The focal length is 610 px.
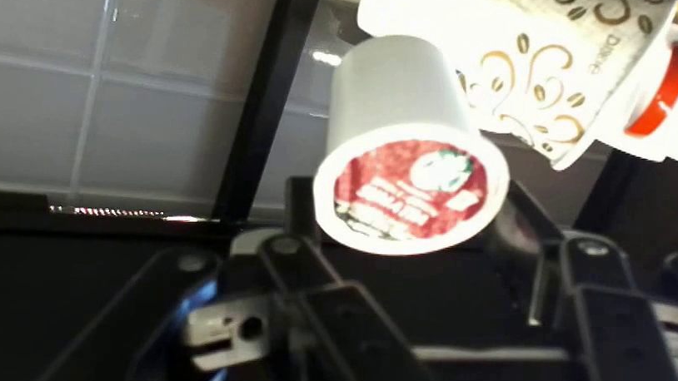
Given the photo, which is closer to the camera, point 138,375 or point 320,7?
point 138,375

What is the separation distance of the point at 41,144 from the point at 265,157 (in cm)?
18.9

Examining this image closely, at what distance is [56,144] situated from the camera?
0.47 metres

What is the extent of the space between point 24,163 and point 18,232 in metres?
0.06

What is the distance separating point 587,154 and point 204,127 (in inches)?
19.57

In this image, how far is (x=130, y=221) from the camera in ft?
1.64

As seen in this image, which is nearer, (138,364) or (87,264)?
(138,364)

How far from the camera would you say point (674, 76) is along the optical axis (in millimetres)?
504

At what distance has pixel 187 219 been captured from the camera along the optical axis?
55.1 cm

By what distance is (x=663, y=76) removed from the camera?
504mm

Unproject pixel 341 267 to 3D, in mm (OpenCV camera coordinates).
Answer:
(2, 73, 595)

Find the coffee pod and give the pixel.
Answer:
(409, 138)

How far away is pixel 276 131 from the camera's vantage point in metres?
0.54

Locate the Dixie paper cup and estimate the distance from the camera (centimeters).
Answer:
[517, 31], 25.3 centimeters

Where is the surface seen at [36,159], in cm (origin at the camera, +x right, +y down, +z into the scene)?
(-24.0, -2.4, 46.5)

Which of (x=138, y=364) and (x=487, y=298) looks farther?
(x=487, y=298)

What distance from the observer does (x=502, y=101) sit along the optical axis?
268 millimetres

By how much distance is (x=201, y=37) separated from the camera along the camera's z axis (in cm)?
47.8

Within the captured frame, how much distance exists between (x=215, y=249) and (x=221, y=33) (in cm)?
18.2
